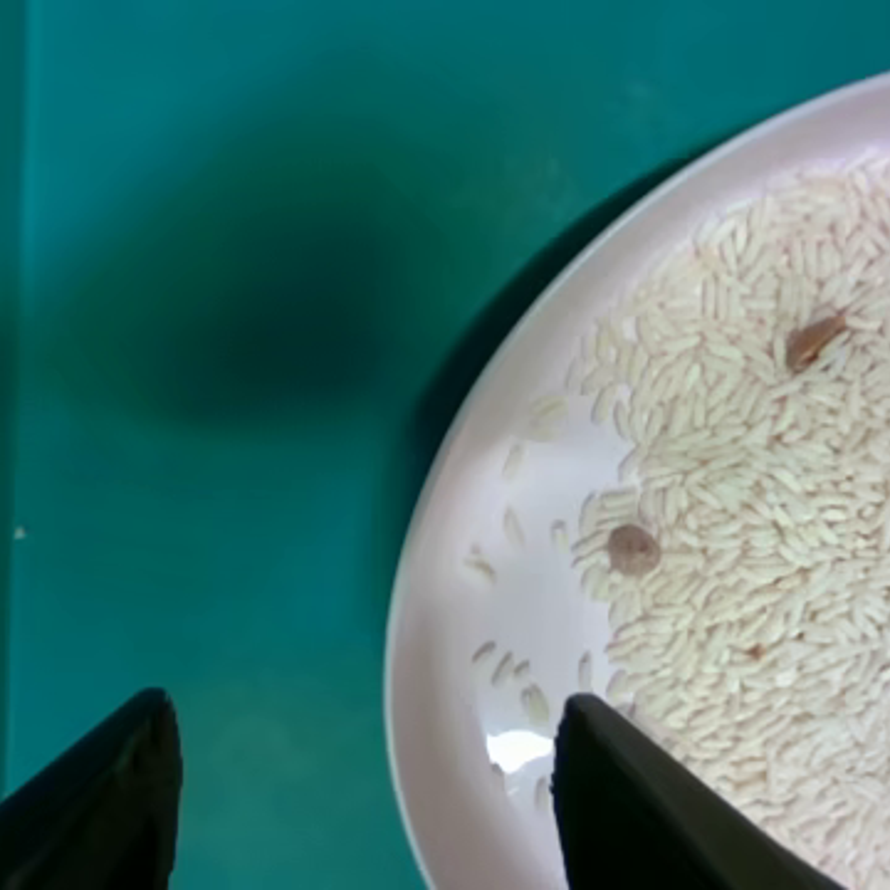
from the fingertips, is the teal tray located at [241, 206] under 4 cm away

no

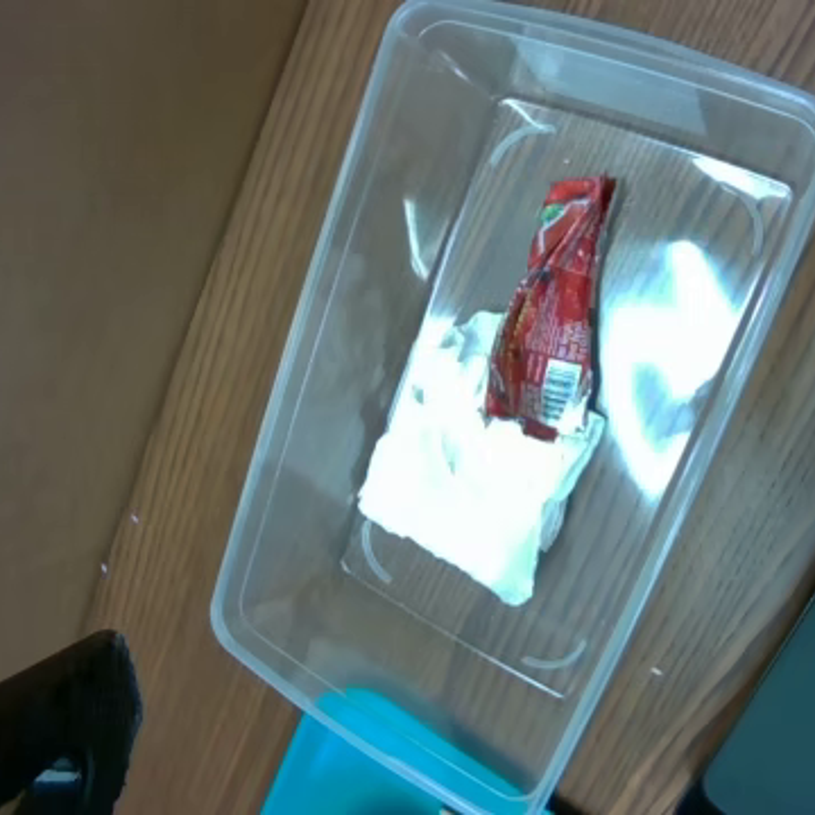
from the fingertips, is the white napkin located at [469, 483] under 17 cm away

no

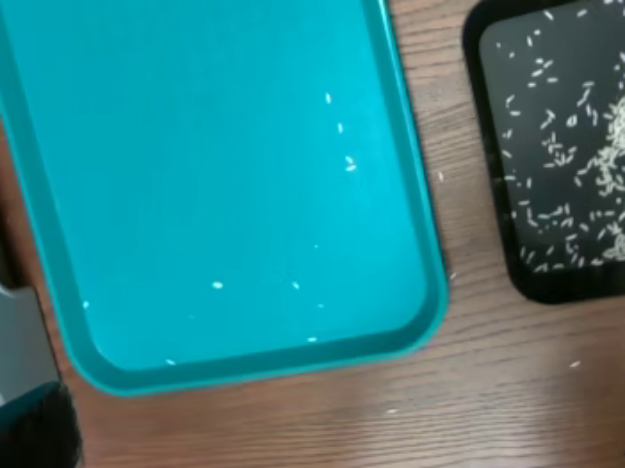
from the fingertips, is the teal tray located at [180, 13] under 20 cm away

no

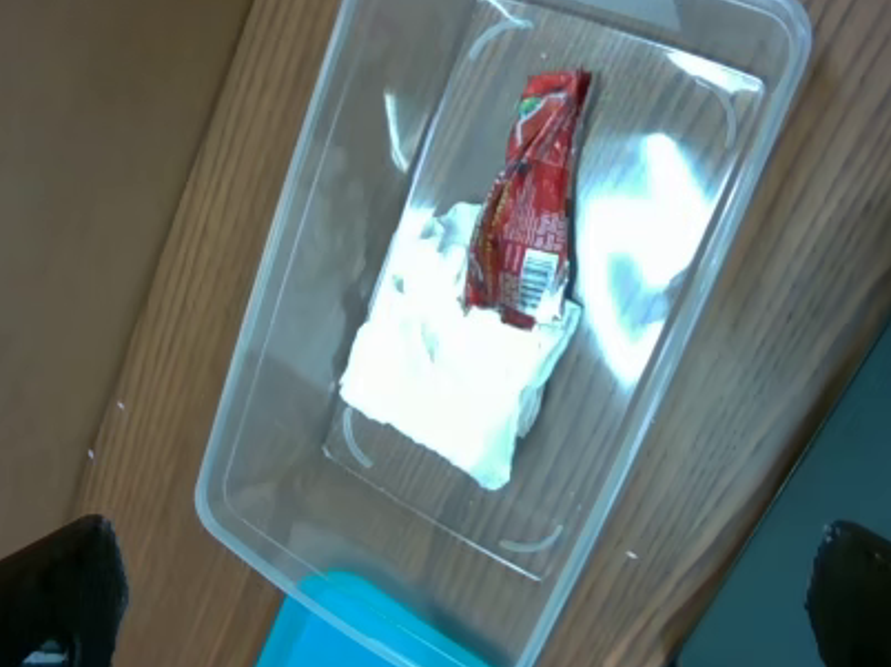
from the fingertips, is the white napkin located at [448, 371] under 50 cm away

yes

